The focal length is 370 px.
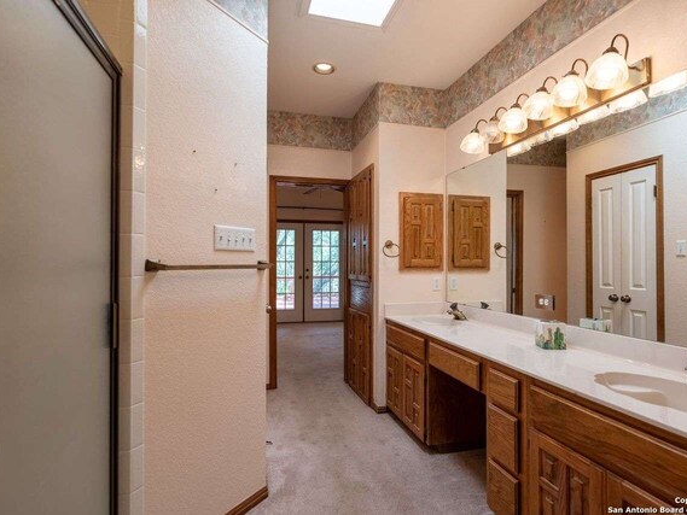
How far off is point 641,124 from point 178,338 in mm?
2143

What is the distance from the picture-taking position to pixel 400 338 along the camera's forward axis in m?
2.68

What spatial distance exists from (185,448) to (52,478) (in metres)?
0.70

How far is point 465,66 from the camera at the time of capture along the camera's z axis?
2.70 m

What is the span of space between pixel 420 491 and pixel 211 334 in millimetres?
1377

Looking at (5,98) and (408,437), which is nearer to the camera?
(5,98)

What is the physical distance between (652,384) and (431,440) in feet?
4.37

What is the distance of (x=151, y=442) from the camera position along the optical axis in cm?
138

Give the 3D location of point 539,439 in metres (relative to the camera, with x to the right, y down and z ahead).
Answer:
(0.75, 0.70, 1.38)

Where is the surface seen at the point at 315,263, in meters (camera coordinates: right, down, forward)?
(-0.54, 0.12, 7.27)

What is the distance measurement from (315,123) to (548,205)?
7.76 ft

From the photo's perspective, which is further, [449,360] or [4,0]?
[449,360]

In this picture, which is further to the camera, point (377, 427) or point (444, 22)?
point (377, 427)

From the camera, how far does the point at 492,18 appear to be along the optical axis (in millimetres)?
2144

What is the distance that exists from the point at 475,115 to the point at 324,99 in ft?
4.42

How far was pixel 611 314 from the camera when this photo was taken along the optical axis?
169 centimetres

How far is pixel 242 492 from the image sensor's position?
1.75 meters

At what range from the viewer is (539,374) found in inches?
54.5

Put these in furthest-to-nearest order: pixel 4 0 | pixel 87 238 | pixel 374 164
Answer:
pixel 374 164, pixel 87 238, pixel 4 0

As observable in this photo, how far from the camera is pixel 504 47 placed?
236 cm

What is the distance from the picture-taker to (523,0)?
1.98 meters

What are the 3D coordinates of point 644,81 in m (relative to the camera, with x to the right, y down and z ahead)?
(1.28, -0.75, 1.52)

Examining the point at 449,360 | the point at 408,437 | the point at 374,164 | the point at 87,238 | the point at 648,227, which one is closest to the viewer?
the point at 87,238
